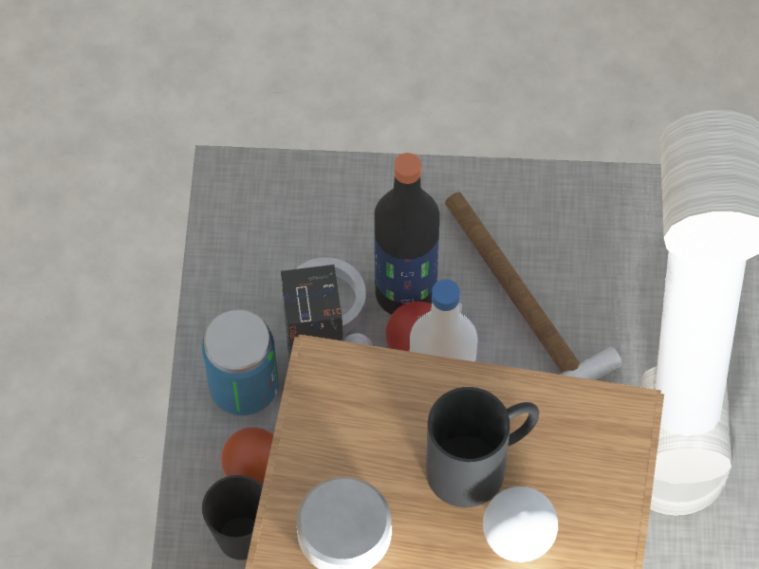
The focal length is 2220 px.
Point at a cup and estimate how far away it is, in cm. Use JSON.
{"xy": [232, 513], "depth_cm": 256.9}
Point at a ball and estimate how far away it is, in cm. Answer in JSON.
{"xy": [520, 523], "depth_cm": 194.4}
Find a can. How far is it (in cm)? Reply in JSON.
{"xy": [343, 524], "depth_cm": 197.5}
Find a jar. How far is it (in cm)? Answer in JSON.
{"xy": [240, 362], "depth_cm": 253.5}
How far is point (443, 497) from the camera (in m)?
2.02
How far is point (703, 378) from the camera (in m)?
2.32
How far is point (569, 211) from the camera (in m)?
2.77
